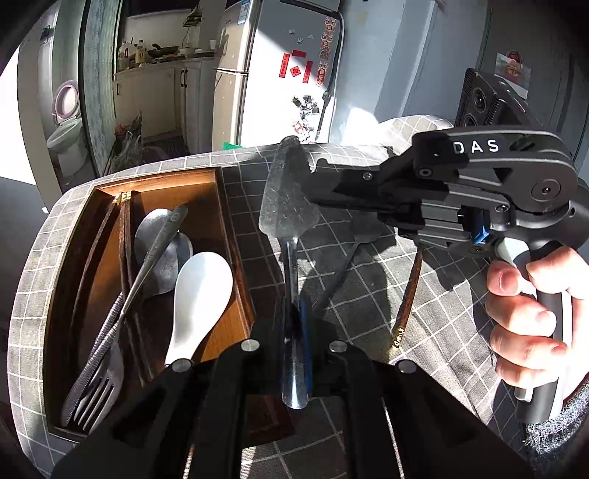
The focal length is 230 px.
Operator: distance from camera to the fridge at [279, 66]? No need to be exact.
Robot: 63cm
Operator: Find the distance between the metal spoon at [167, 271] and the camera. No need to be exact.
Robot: 15cm
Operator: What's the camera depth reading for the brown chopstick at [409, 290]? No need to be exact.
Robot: 21cm
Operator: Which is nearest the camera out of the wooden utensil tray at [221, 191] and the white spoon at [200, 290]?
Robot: the white spoon
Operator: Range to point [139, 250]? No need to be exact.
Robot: 17cm
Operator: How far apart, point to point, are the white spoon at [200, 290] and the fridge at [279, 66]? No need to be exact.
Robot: 83cm
